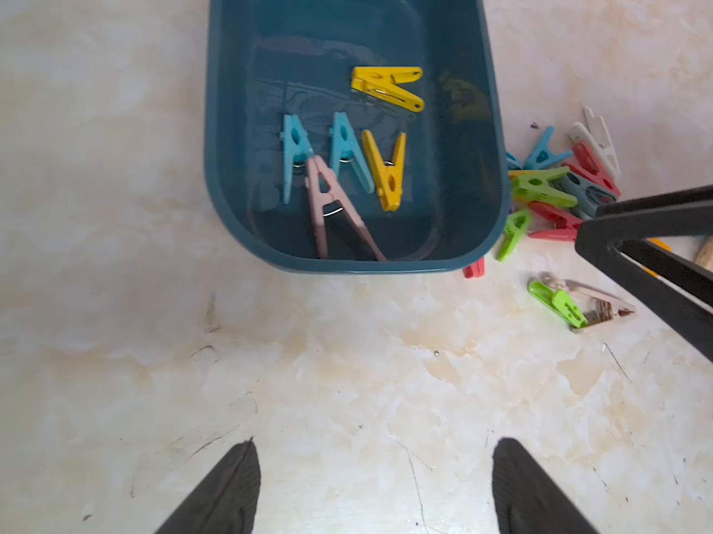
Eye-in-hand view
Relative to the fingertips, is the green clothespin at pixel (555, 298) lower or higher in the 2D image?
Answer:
higher
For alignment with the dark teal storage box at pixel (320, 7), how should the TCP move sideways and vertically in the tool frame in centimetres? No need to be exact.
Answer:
left by 4 centimetres, up by 12 centimetres
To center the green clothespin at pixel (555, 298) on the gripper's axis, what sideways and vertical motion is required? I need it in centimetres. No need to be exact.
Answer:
right by 13 centimetres, down by 5 centimetres
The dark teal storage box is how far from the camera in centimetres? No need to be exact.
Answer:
28 centimetres
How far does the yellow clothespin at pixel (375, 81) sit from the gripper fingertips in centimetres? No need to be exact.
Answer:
24 centimetres
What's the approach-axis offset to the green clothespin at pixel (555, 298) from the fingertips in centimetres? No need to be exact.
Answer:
15 centimetres
